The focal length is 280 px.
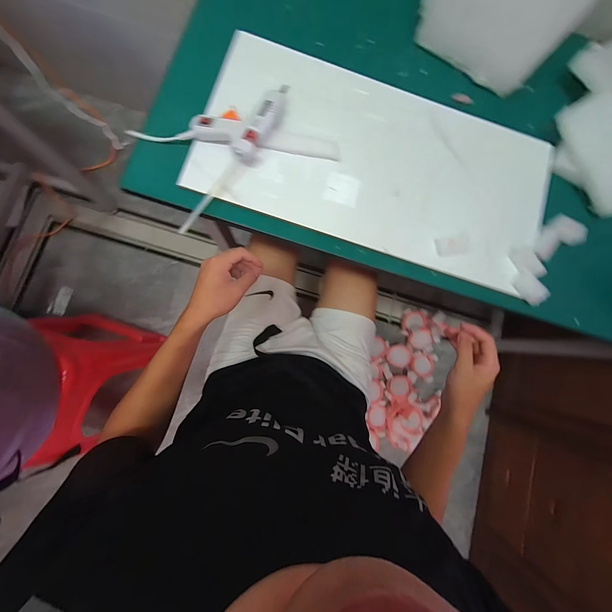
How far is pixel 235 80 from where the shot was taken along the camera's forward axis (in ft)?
1.508

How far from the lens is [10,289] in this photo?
110.6cm

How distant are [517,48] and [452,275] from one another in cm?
39.5

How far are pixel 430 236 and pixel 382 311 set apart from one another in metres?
0.814

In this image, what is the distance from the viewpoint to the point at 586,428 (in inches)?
33.82

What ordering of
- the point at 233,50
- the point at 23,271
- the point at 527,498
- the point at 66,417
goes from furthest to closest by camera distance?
the point at 23,271, the point at 527,498, the point at 66,417, the point at 233,50

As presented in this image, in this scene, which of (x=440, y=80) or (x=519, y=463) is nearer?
(x=440, y=80)

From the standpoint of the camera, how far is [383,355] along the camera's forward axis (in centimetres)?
118.0

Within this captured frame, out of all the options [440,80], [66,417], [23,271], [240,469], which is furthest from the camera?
[23,271]

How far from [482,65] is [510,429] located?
1.199 m

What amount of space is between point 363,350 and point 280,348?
6.84 inches

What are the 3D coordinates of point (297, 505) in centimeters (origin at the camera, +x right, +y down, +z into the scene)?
(-1.3, 30.4, 42.2)

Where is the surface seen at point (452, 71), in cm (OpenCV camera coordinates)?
(28.1, -44.7, 53.0)

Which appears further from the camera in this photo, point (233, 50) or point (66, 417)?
point (66, 417)

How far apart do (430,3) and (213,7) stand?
0.373 metres

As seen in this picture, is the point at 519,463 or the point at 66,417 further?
the point at 519,463

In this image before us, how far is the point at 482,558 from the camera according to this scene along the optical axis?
1108 mm

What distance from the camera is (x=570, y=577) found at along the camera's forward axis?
0.741 meters

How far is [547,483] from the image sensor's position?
0.897 metres

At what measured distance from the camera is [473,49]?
49.5 cm

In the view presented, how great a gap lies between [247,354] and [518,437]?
113.0 centimetres

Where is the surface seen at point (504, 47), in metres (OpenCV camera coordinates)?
(0.337, -0.438, 0.470)

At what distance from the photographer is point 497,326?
45.15 inches
